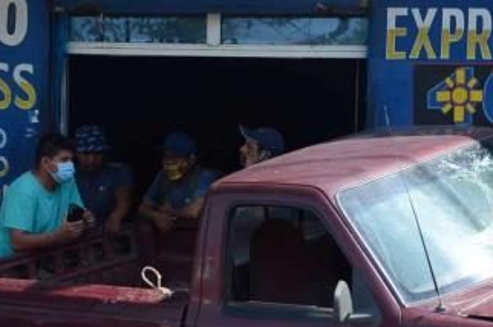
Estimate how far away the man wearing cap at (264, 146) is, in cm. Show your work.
Edges: (239, 148), (284, 147)
Real span ≈ 26.3 cm
Apparent span = √((284 - 239)² + (148 - 147)²) = 45 px
Focal length ≈ 1530 px
Depth = focal length · real span / apparent span = 1530 · 26.3 / 45 = 894.2 cm
